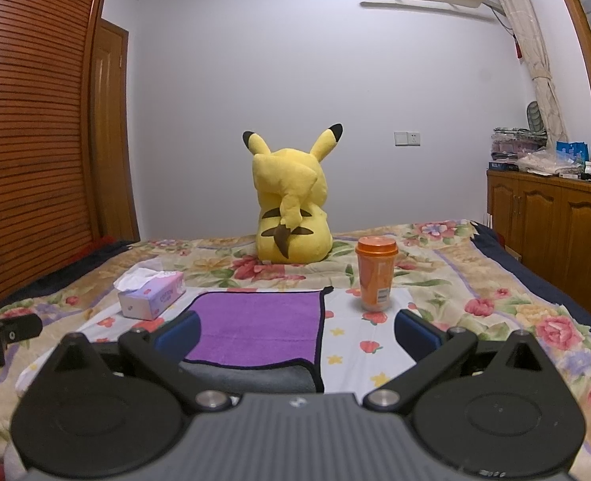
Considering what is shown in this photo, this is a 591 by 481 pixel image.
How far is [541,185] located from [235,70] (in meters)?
1.96

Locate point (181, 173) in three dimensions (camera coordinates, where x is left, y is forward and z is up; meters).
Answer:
(0.801, 1.928, 0.475)

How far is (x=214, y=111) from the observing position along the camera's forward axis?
5.879 ft

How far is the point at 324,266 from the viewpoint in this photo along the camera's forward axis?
847mm

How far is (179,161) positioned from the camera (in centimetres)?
190.7

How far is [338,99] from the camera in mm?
1700

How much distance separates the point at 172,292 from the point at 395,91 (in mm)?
1743

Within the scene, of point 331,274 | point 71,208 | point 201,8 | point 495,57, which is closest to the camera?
point 331,274

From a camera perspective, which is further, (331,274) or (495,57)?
(495,57)

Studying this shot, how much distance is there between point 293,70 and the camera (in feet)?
5.50

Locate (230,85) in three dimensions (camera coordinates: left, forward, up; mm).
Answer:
(437, 1736, 1035)

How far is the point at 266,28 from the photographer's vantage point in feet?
5.27

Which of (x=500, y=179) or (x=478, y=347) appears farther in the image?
(x=500, y=179)

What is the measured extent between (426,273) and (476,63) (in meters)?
1.76

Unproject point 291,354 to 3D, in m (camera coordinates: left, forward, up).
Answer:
(0.006, 0.426, -0.174)

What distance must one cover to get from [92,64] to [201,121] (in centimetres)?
99.9

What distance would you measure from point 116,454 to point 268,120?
1.93m

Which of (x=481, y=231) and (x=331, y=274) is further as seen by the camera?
(x=481, y=231)

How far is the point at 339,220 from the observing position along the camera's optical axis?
1.90 m

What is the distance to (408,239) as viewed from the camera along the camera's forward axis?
1.02 meters

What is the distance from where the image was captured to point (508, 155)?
1.42 metres

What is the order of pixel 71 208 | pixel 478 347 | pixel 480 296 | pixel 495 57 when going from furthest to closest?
pixel 495 57 > pixel 71 208 > pixel 480 296 > pixel 478 347

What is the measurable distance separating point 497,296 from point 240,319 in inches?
22.66
